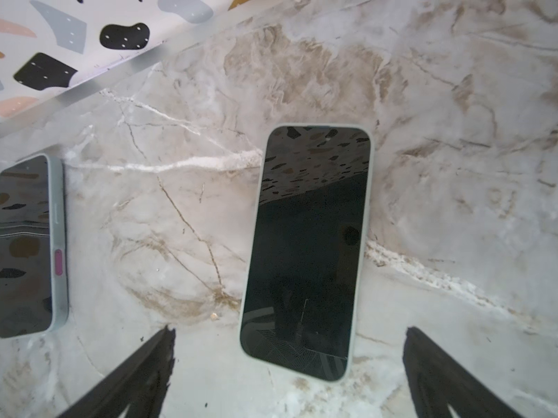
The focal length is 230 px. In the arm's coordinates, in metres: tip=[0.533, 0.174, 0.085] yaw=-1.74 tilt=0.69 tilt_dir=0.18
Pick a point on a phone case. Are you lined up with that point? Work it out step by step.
Phone case: at (332, 125)
Spot straight below the gripper: (310, 308)
Gap right in the picture: about 0.018 m
Gap up in the picture: about 0.110 m
Picture right, in the arm's axes = (cos(yaw), sin(yaw)) = (cos(-1.74), sin(-1.74)) = (-0.168, -0.986)
Picture up, in the arm's axes = (-sin(yaw), cos(yaw)) = (0.986, -0.168)
Move = gap right * picture right + gap up * picture up = 0.018 * (-0.168, -0.986) + 0.110 * (0.986, -0.168) = (0.105, -0.036) m
New position = tip + move = (0.533, 0.174) + (0.105, -0.036) = (0.638, 0.138) m
Distance to move = sqrt(0.105^2 + (-0.036)^2) = 0.111 m
Lined up (within 0.02 m)? 0.111 >= 0.02, so no
